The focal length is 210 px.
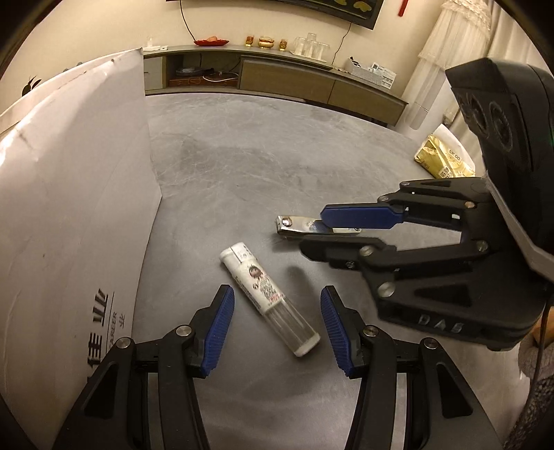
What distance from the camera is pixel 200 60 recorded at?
108.5 cm

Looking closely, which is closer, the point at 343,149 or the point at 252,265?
the point at 252,265

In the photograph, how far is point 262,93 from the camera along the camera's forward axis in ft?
3.61

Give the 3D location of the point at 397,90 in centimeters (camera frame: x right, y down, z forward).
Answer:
(101.0, -121.1, 126.8)

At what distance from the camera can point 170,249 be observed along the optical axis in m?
0.14

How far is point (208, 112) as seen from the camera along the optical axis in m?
0.26

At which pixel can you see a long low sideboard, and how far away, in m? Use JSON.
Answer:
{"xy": [283, 79], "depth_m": 1.022}

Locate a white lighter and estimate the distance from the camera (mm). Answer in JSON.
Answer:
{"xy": [267, 291], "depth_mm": 124}

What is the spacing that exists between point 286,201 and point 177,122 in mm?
192

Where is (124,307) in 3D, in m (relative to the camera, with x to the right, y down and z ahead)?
(-0.083, 0.040, 0.088)

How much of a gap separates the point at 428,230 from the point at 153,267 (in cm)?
28.1

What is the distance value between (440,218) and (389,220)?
0.04 metres

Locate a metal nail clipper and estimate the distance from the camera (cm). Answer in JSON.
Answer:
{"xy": [294, 225], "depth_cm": 15.3}

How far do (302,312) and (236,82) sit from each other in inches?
54.89

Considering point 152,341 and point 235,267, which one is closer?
point 152,341

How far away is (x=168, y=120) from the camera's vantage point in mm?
235

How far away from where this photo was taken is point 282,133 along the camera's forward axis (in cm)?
25.6

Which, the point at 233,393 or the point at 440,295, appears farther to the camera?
the point at 233,393

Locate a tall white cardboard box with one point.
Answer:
(69, 207)

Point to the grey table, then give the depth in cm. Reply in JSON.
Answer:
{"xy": [259, 155], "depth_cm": 21.7}

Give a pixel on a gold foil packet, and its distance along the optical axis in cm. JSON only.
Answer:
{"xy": [439, 159], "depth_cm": 27.8}

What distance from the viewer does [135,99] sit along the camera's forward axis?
0.07 meters

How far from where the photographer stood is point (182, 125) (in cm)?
23.0
